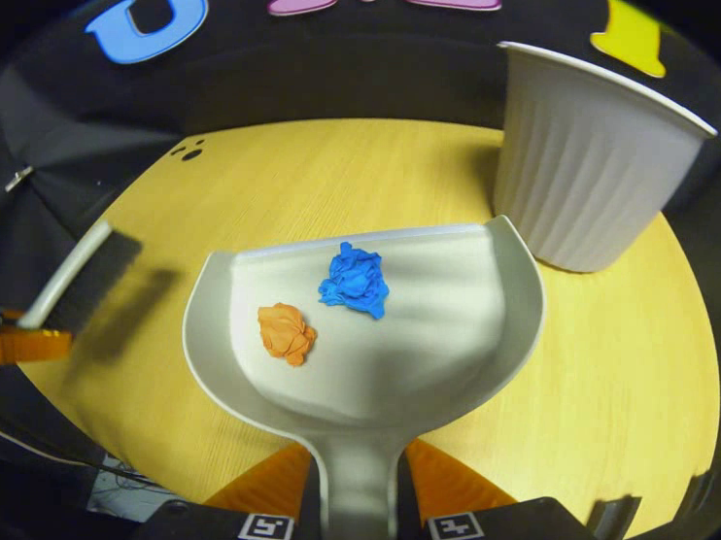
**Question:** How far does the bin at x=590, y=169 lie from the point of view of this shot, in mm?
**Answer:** 149 mm.

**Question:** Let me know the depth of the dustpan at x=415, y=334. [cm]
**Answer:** 16.8 cm.

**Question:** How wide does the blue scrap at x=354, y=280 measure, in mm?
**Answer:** 37 mm.

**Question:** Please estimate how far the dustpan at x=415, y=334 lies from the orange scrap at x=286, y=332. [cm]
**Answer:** 7.3 cm.

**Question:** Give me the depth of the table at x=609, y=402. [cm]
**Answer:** 16.4 cm.

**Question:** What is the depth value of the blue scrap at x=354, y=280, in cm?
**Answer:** 17.7 cm.

